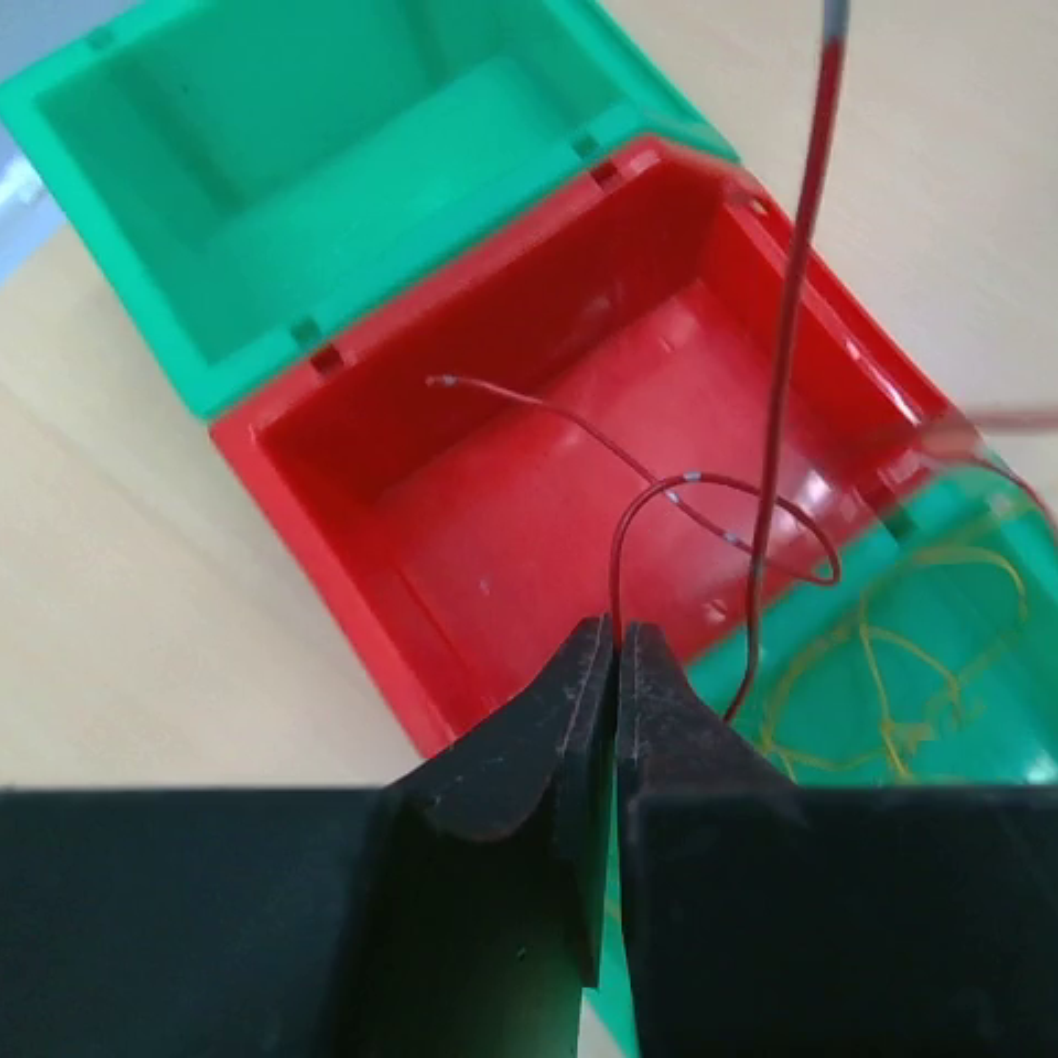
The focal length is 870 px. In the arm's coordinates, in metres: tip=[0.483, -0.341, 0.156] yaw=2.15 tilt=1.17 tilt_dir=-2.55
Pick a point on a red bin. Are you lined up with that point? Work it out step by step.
Red bin: pixel (497, 497)
Going straight down, the gripper lands at: (649, 703)
Gap right in the image ≈ -0.049 m
Gap up in the image ≈ 0.067 m
Image right, in the arm's axes = (cos(yaw), sin(yaw)) = (cos(2.15), sin(2.15)) = (-0.547, 0.837)
Image up, in the arm's axes = (-sin(yaw), cos(yaw)) = (-0.837, -0.547)
Move = gap right × image right + gap up × image up = -0.049 × (-0.547, 0.837) + 0.067 × (-0.837, -0.547) = (-0.029, -0.078) m
New position = tip + move = (0.483, -0.341) + (-0.029, -0.078) = (0.454, -0.419) m
Length of the move = √((-0.029)² + (-0.078)²) = 0.083 m
Lined up (within 0.02 m)? 0.083 ≥ 0.02, so no
